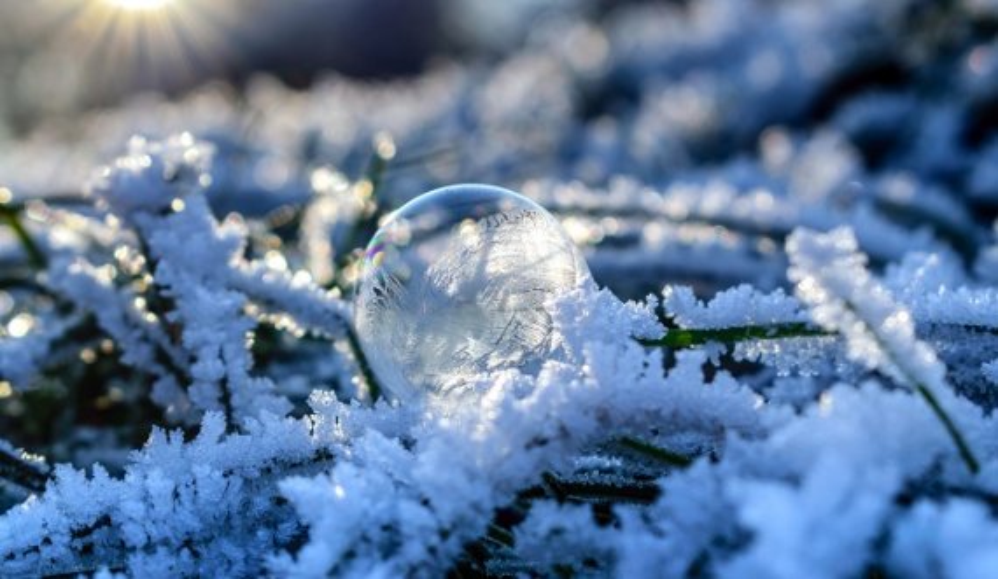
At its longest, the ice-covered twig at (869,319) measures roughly 3.8cm.
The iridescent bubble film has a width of 3.3cm.
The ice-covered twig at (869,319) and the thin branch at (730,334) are 4.1cm apart.
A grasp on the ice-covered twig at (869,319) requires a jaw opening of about 0.8cm.
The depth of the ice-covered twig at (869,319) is 22.1cm.
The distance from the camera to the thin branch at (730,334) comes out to 26.0cm.
